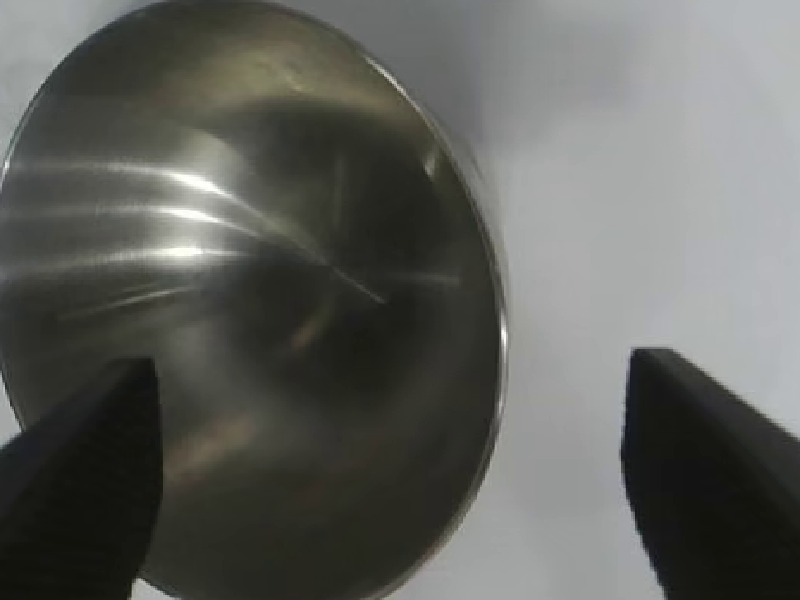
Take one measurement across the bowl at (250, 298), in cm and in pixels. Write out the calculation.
Actual span ≈ 20.1 cm
Edges: (58, 65), (443, 543)
Span in the image = √((443 - 58)² + (543 - 65)²) = 614 px
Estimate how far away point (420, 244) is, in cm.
35.2
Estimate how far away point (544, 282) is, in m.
0.34
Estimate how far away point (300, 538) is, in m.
0.31
